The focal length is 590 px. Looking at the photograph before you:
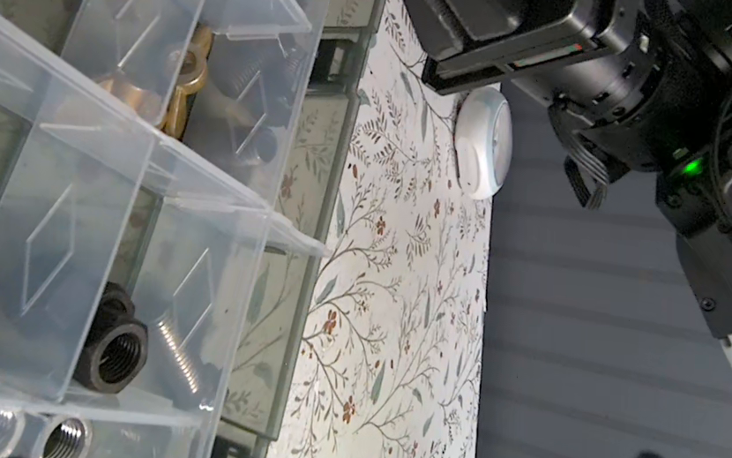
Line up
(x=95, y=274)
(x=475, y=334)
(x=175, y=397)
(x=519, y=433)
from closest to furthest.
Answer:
(x=95, y=274), (x=175, y=397), (x=475, y=334), (x=519, y=433)

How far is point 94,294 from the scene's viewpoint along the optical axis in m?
0.155

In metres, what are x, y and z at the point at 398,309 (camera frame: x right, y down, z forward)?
(0.025, 0.060, 0.515)

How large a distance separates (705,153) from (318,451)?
0.935ft

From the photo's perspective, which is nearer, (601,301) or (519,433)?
(601,301)

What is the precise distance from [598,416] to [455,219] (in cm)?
31.6

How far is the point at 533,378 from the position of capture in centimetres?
80.2

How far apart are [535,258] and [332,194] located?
21.97 inches

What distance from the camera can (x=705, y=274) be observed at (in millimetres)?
289

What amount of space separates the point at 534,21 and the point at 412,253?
330 mm

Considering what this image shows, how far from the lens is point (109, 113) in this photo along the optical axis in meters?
0.157

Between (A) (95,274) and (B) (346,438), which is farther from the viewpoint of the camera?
(B) (346,438)

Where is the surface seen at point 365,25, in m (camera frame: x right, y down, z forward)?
(-0.001, -0.102, 0.306)

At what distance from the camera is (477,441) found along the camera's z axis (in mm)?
829

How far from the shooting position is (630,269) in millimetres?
743

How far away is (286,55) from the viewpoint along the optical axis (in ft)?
0.782

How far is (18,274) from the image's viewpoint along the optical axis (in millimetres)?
169

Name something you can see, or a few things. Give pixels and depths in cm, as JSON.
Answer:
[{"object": "black nut", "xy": [114, 350], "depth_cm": 21.1}, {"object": "thin silver screw", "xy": [175, 355], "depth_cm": 21.7}]
